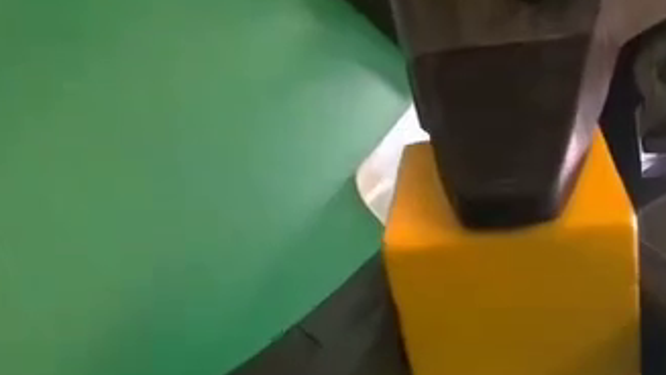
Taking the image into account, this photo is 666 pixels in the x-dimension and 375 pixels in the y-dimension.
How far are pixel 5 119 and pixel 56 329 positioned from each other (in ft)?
0.296

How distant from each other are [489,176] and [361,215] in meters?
0.306

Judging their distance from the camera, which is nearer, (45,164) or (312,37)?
(45,164)

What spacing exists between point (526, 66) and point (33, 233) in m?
0.219

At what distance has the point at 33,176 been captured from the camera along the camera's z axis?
0.280 metres

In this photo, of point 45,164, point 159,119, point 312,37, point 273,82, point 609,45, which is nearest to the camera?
point 609,45

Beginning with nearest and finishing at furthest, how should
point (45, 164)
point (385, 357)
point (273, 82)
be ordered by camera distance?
1. point (385, 357)
2. point (45, 164)
3. point (273, 82)

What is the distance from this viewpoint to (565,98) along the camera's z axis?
88 millimetres

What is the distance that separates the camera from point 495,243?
0.079 metres

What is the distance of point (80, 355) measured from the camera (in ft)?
0.818

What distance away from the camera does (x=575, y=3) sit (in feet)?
0.339

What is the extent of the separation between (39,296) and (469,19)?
199 mm

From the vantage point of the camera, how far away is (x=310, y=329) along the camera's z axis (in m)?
0.078

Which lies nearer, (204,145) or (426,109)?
(426,109)

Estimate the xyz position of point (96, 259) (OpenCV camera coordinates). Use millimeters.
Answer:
(-87, 27, 274)

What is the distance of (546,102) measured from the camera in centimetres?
8.9

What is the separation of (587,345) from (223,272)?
0.779ft

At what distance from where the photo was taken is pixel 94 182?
29.4cm

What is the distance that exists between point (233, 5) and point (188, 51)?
7.0 centimetres

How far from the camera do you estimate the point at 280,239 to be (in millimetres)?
338

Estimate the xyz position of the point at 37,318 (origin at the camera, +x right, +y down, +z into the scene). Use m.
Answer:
(-0.097, 0.044, 0.248)

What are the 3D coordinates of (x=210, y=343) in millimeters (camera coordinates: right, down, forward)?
(-47, 62, 281)

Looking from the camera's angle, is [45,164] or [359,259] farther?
[359,259]
